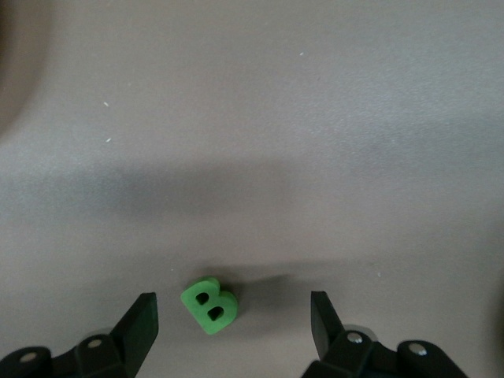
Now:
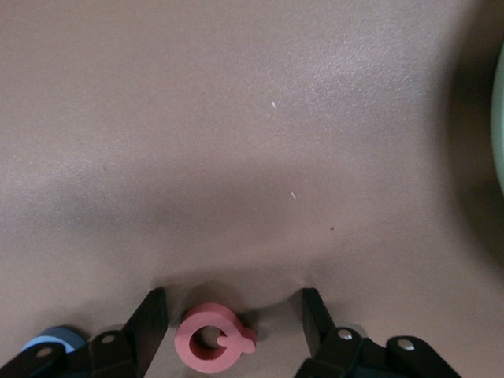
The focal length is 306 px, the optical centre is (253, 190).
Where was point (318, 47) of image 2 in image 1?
[422, 241]
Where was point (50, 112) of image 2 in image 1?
[209, 243]
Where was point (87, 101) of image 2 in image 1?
[239, 241]
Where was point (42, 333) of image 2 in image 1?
out of view
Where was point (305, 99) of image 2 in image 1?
[403, 275]
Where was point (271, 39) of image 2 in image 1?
[388, 228]
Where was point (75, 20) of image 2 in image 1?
[246, 184]
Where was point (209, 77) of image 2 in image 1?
[336, 245]
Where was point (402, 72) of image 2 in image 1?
[480, 271]
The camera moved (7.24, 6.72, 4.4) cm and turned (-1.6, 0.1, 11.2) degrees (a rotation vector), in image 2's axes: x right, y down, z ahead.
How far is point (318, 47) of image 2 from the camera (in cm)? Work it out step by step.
Match in image 1: (422, 241)
Lens distortion: small
With the camera's turn undone = (422, 241) rotated by (1.6, -0.1, -11.2) degrees = (427, 199)
Parallax in y = 199 - 47 = 152 px
Pixels from centre = 199 - 190 = 9 px
Depth = (focal length * move down - pixels from centre * move ahead) / parallax = (306 * 6.72 - 9 * 4.4) / 152 = (2056.32 - 39.6) / 152 = 2016.72 / 152 = 13.3 cm
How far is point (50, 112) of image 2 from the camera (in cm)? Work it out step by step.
Match in image 1: (209, 243)
Lens distortion: small
With the camera's turn undone = (209, 243) rotated by (1.6, -0.1, -11.2) degrees = (219, 242)
Parallax in x = 219 - 50 = 169 px
Pixels from centre = 219 - 253 = -34 px
Depth = (focal length * move right - pixels from centre * move ahead) / parallax = (306 * 7.24 - (-34) * 4.4) / 169 = (2215.44 - (-149.6)) / 169 = 2365.04 / 169 = 14.0 cm
